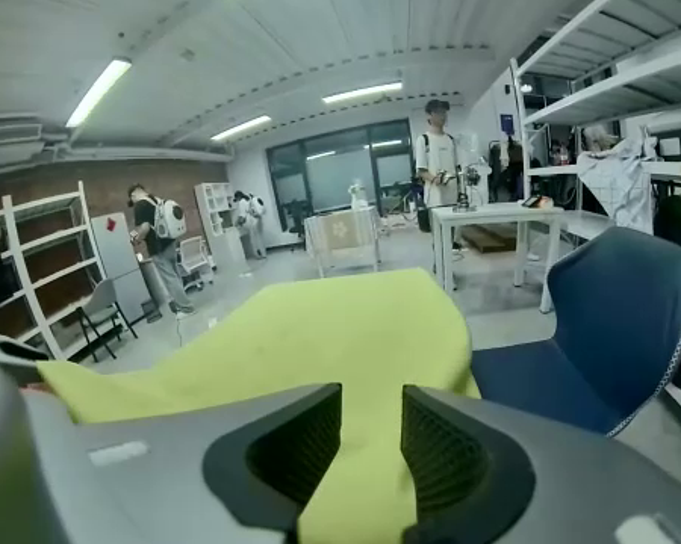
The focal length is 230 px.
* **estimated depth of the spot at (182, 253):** 318.9 cm.
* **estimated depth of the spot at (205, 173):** 455.7 cm.
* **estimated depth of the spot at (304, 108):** 379.1 cm.
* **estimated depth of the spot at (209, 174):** 468.3 cm.
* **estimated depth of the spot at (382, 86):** 260.4 cm.
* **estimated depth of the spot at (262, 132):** 456.4 cm.
